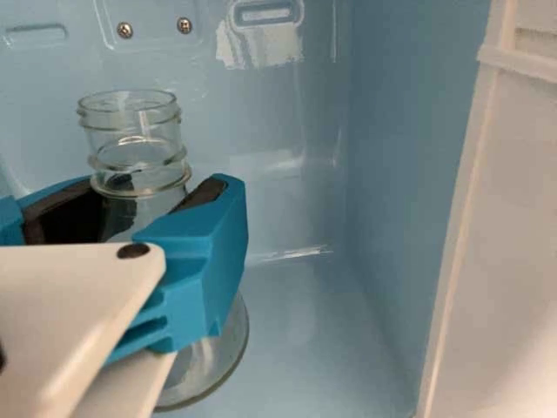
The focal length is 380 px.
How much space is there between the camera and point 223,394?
17.7 centimetres

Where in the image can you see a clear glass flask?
(135,144)
